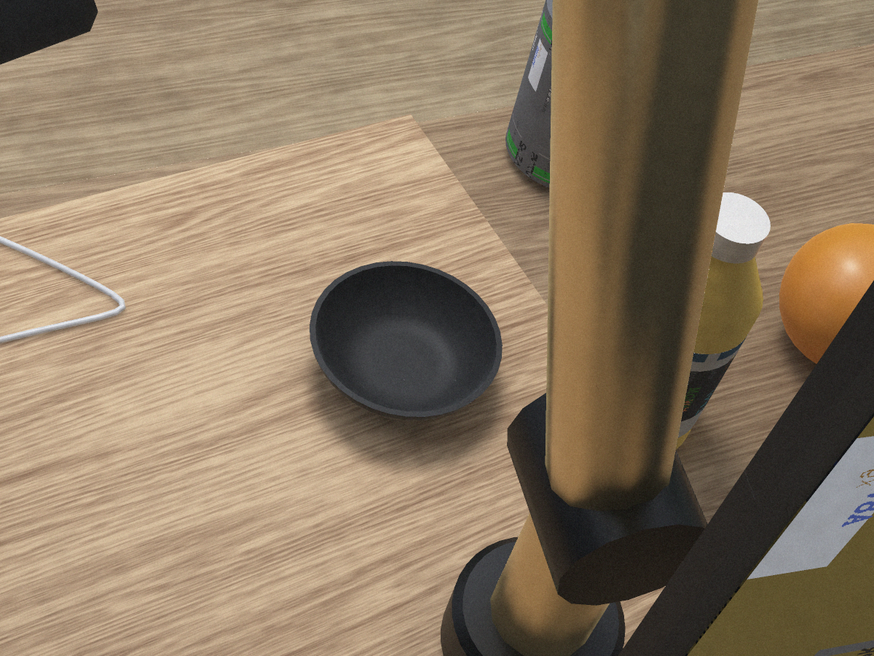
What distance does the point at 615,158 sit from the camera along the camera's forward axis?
300mm

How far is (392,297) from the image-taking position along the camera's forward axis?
680 mm

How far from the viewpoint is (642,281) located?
336 mm

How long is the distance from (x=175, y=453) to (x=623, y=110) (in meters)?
0.382

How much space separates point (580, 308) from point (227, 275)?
1.191 ft

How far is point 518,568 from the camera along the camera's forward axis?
0.512 m

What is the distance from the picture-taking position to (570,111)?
0.299 metres

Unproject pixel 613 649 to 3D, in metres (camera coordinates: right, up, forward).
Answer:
(0.075, -0.137, 0.552)

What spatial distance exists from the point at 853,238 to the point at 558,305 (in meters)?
0.365

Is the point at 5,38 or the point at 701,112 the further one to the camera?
the point at 701,112

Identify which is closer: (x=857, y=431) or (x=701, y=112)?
(x=857, y=431)

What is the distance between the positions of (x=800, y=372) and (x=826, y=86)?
0.839ft

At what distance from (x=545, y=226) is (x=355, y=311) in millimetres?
140

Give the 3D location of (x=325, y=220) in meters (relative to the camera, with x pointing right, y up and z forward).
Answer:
(-0.062, 0.060, 0.721)

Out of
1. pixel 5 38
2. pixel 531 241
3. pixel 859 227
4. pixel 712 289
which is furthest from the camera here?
pixel 531 241

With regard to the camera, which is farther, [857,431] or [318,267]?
[318,267]

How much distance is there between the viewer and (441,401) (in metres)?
0.650

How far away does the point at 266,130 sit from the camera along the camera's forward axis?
66.99 inches

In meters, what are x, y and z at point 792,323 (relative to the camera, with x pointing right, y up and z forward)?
(0.190, 0.003, 0.692)

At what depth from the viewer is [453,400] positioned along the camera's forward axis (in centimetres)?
64.7

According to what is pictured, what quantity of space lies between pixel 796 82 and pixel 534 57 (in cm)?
24.3

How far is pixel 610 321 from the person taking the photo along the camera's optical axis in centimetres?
35.2

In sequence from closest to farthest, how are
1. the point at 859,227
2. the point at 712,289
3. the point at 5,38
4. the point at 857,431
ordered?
the point at 857,431, the point at 5,38, the point at 712,289, the point at 859,227
